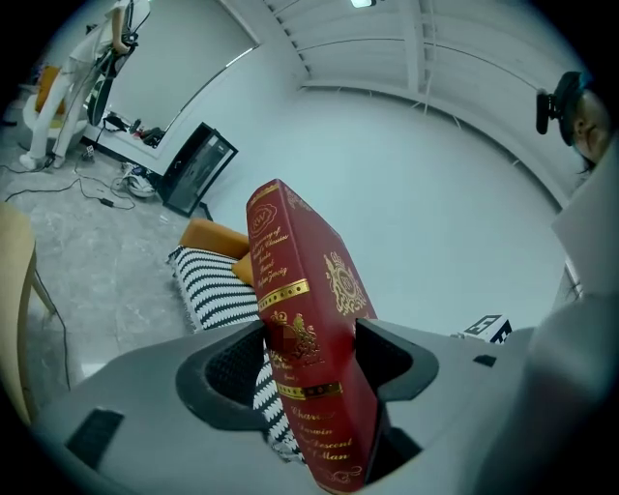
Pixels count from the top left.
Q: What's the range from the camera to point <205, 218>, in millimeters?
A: 1828 mm.
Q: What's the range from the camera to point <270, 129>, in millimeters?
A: 1757 mm.
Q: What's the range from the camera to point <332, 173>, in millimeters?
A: 1196 mm.
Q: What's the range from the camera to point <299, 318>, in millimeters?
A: 95 mm.
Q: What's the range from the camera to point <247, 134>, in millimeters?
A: 1778 mm.
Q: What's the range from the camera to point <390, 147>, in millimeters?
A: 1029 mm.
